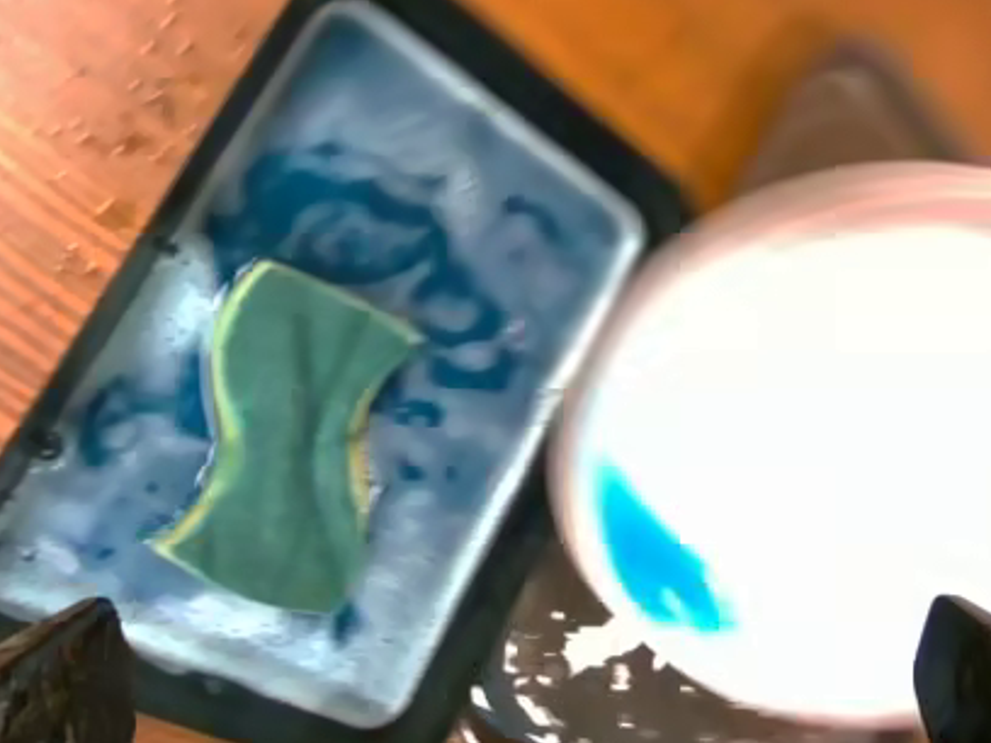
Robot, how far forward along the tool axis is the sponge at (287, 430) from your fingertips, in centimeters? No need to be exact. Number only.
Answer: 17
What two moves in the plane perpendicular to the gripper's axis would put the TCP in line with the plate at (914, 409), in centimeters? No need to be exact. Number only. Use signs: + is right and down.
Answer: 12, 5
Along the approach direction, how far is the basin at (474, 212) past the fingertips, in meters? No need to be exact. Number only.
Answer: 0.26
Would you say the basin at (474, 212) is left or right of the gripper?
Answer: left
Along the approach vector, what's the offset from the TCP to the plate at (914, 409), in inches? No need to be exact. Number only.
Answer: 5
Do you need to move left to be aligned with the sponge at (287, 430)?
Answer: yes
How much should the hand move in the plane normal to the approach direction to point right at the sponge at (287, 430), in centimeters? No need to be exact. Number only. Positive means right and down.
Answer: -9, 8
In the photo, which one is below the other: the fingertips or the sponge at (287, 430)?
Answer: the fingertips
